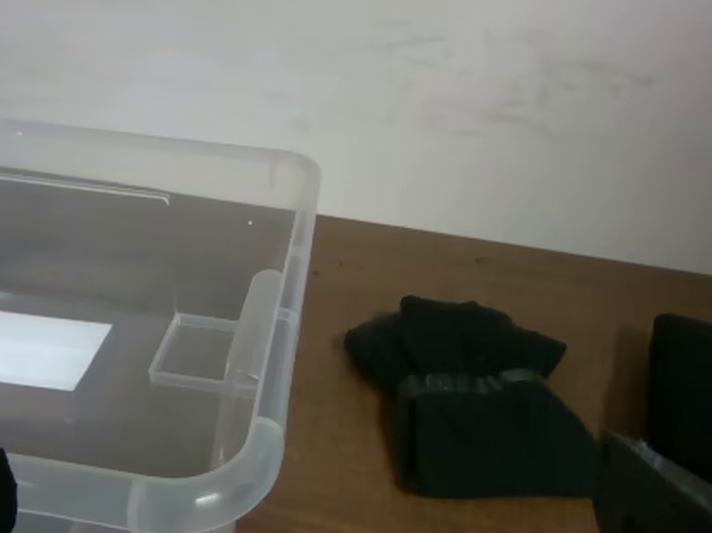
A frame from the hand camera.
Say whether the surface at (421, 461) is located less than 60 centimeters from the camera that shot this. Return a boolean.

true

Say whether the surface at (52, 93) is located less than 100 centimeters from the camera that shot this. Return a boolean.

true

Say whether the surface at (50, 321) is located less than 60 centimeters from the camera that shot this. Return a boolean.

true

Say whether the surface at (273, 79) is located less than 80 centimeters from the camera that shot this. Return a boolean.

true

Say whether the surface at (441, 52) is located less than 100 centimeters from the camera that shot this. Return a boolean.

true

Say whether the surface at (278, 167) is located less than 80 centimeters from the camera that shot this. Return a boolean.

true

